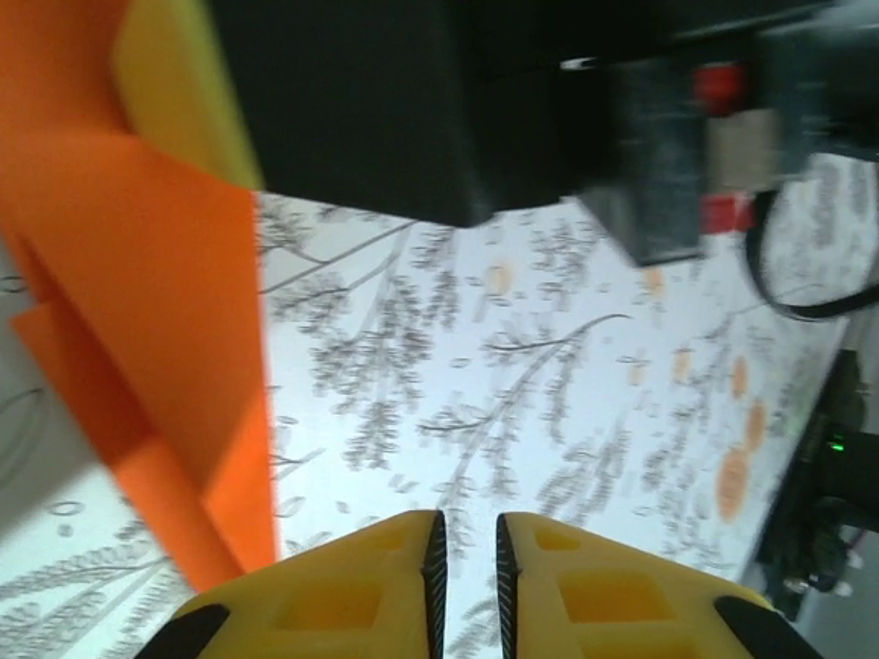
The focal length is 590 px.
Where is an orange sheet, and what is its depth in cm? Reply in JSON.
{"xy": [132, 248], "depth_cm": 10.9}
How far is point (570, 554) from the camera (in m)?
0.073
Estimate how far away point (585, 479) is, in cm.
21.7
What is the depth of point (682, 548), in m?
0.274
